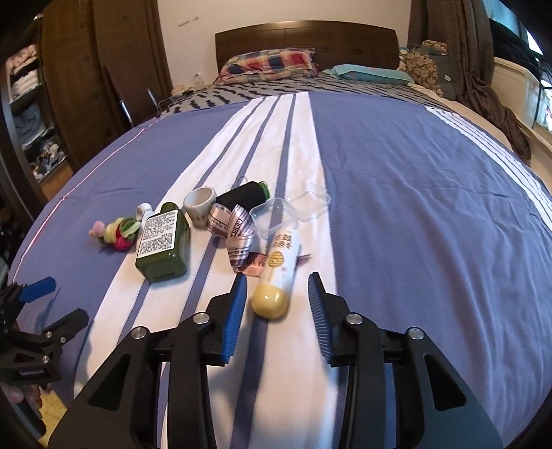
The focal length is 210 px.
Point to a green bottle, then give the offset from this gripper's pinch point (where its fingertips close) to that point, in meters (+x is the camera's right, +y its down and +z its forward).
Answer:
(163, 240), offset (-0.092, -0.026, 0.025)

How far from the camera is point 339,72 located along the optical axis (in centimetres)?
103.9

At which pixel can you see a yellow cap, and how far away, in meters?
[270, 302], 0.119 meters

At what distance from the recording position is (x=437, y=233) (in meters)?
0.15

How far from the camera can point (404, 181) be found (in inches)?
8.29

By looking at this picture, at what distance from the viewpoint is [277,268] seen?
0.431ft

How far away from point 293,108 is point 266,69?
3.093 ft

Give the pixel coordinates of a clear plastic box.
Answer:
[274,215]

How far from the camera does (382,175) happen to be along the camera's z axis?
22.2cm

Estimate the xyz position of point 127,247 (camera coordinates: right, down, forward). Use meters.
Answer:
(-0.157, 0.021, 0.186)

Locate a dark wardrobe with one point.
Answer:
[103,69]

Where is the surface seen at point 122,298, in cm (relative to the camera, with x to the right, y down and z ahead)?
(-13.5, 6.3, 14.4)

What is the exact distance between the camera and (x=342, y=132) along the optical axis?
0.33 m

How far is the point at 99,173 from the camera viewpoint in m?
0.39

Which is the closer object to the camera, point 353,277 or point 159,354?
point 159,354

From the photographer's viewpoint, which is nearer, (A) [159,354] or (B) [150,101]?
(A) [159,354]

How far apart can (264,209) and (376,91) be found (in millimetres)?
966

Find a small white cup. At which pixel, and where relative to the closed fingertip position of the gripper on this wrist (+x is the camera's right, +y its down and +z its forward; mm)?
(199, 204), offset (-74, -58, 64)

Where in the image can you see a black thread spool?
[243, 196]

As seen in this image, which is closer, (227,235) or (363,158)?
(227,235)

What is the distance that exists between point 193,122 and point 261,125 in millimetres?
270

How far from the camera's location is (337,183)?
218 mm

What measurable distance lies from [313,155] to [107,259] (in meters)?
0.28
